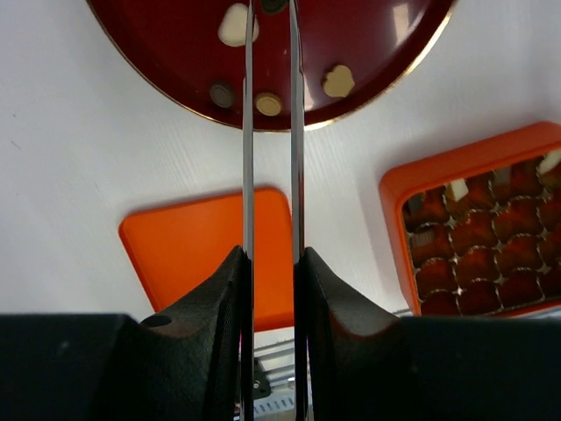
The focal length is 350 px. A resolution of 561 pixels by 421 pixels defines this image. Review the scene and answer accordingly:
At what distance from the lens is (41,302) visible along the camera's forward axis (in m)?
0.420

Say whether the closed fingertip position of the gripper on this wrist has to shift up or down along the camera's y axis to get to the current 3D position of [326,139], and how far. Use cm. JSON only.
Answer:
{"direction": "up", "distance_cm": 9.0}

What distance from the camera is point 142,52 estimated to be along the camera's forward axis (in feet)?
0.954

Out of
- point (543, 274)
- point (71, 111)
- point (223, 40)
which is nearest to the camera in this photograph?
point (223, 40)

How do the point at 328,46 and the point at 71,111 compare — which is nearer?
the point at 328,46

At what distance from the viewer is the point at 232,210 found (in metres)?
0.366

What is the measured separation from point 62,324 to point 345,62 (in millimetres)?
314

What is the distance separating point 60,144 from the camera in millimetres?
334

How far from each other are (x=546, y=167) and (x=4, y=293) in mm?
612

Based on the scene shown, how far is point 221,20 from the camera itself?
28.7 centimetres

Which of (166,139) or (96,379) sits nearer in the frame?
(96,379)

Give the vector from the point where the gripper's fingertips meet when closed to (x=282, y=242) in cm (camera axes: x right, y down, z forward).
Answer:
(0.5, 1.5, 23.6)

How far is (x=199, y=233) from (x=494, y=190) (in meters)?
0.301

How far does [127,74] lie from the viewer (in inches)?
12.08

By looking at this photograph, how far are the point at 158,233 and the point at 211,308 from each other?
0.318 m

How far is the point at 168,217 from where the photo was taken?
0.369m

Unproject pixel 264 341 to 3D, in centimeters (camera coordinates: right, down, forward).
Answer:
(-2.3, 17.0, 45.3)

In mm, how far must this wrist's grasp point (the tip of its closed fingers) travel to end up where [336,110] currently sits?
196

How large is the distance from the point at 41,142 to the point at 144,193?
10.7cm

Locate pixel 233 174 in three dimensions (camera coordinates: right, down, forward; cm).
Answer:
(-4.9, -3.8, 35.1)

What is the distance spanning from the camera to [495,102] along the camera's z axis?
32.2cm

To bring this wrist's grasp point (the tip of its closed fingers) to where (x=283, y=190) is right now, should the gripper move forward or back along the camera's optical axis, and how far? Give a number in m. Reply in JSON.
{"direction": "forward", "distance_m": 0.210}

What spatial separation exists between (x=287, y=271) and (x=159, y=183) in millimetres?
173

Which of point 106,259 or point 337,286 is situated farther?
point 106,259

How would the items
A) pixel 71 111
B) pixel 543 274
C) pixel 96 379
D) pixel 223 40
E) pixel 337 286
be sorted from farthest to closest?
1. pixel 543 274
2. pixel 71 111
3. pixel 223 40
4. pixel 337 286
5. pixel 96 379

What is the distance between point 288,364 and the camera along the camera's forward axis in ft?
1.529

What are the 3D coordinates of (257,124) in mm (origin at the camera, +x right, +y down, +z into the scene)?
(-22, -78, 308)
